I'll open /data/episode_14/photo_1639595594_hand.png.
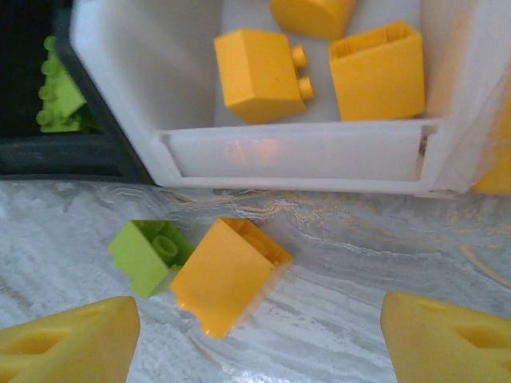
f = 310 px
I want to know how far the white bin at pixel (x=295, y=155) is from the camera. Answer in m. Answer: It's about 0.110 m away.
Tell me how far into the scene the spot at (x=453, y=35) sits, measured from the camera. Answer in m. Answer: Looks like 0.084 m.
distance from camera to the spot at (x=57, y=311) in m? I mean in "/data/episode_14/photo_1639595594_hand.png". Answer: About 0.197 m from the camera.
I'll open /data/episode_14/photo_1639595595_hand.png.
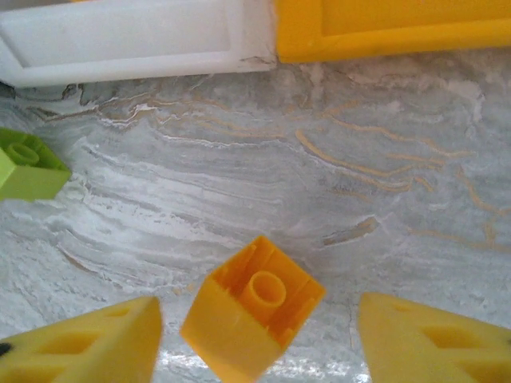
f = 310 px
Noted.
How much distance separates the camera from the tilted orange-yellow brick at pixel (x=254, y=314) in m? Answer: The camera is 0.091 m from the tilted orange-yellow brick at pixel (x=254, y=314).
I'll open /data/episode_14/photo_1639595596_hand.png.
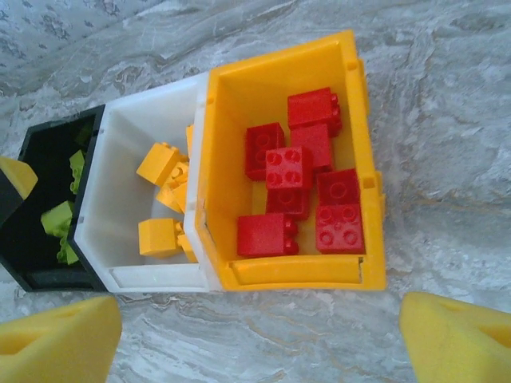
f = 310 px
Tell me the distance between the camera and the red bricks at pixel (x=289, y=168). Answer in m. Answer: That's 0.237 m.
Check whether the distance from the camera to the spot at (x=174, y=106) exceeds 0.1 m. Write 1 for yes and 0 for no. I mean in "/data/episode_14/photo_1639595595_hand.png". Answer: 1
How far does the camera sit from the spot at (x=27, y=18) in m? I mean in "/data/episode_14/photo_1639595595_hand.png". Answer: 0.115 m or so.
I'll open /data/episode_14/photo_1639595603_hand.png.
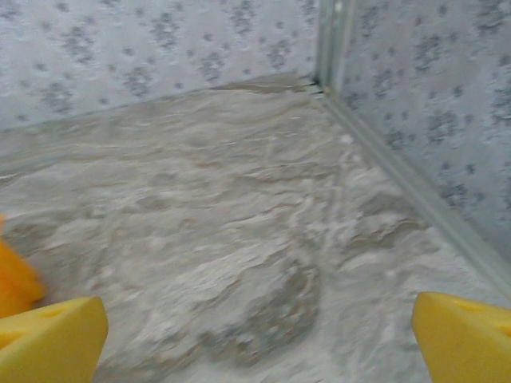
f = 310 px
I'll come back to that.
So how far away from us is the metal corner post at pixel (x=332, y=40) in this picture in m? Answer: Close to 0.502 m.
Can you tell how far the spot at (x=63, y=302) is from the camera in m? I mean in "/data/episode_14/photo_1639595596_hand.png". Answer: 0.349 m or so.
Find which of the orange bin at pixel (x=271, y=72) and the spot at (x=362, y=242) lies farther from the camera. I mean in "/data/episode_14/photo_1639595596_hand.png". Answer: That would be the orange bin at pixel (x=271, y=72).
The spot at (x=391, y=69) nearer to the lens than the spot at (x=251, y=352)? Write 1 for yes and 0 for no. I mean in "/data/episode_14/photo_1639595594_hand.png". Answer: 1
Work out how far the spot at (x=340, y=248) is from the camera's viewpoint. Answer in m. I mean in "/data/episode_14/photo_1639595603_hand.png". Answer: Estimated at 0.298 m.
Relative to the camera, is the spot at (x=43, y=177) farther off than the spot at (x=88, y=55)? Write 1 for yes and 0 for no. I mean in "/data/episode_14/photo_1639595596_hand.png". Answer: 0
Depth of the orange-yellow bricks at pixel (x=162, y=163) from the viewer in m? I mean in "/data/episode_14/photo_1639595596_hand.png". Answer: About 0.314 m from the camera.
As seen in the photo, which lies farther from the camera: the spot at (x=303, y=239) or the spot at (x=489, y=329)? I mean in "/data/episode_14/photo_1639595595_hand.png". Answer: The spot at (x=303, y=239) is more distant.
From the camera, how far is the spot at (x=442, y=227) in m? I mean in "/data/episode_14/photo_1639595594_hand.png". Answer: Depth: 0.127 m.
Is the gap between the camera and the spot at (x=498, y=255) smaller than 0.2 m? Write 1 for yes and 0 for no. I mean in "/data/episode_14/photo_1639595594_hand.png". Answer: 1
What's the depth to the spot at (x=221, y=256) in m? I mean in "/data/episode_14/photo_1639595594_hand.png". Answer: About 0.126 m from the camera.
